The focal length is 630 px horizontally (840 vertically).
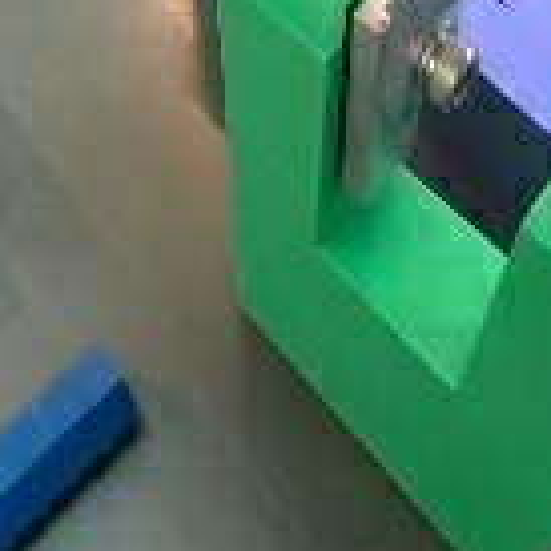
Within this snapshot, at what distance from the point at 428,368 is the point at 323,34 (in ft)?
0.206

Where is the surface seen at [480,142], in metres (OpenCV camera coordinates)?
(0.062, -0.030, 0.188)

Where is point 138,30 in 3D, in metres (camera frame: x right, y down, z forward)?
(-0.056, -0.076, 0.256)

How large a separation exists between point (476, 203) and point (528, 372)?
9.1 cm

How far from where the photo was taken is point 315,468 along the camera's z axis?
0.608 ft

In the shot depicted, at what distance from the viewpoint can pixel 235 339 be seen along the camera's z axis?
20.1 centimetres

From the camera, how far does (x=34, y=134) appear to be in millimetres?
234

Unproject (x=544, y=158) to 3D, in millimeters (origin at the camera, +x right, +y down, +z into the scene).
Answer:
(75, -24, 172)

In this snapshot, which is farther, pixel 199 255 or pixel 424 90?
pixel 199 255

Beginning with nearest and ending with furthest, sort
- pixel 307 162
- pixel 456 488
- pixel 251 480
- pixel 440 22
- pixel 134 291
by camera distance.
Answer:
pixel 440 22 < pixel 307 162 < pixel 456 488 < pixel 251 480 < pixel 134 291

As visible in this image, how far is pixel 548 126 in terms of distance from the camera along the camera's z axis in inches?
6.59

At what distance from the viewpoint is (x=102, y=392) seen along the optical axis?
172 mm

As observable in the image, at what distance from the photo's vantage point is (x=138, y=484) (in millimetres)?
183

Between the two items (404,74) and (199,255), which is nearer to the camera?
(404,74)

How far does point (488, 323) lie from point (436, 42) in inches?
1.63

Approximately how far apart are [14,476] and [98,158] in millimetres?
97

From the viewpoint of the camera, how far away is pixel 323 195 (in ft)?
0.475

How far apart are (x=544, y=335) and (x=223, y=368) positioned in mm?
109

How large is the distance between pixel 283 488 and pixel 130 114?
12.2 cm

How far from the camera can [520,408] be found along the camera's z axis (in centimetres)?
12.5

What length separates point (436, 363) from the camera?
0.144 m

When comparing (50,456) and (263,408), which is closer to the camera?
(50,456)

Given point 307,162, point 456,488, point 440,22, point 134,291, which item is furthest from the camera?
point 134,291
